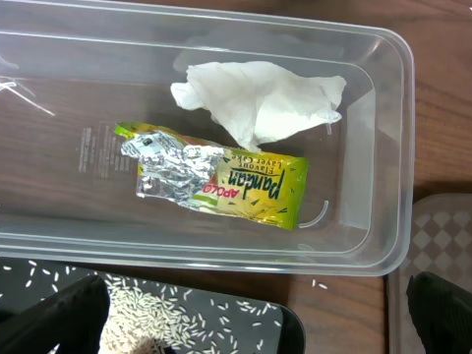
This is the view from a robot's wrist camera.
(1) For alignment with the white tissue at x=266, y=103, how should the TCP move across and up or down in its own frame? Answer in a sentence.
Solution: Getting the TCP in line with the white tissue at x=266, y=103 takes 0.5 centimeters right and 2.4 centimeters up.
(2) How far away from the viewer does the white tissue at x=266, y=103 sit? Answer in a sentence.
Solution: The white tissue at x=266, y=103 is at a depth of 20.8 centimeters.
